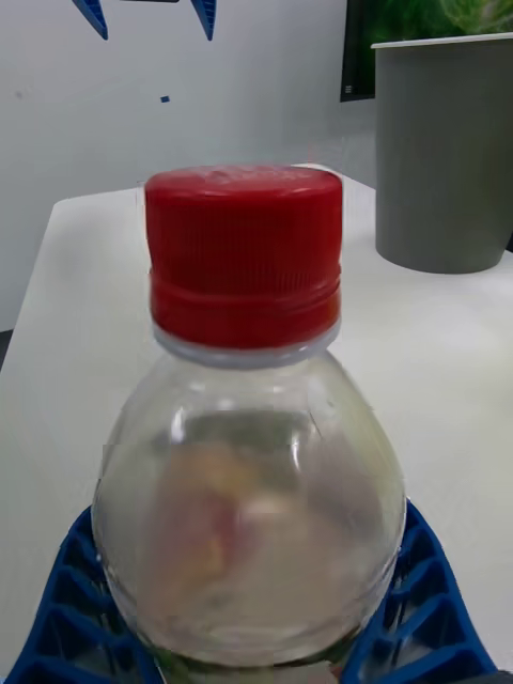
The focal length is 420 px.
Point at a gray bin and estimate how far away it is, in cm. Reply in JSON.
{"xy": [444, 131], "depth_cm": 40.8}
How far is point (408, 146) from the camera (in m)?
0.440
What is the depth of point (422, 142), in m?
0.426
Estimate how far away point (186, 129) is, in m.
1.672
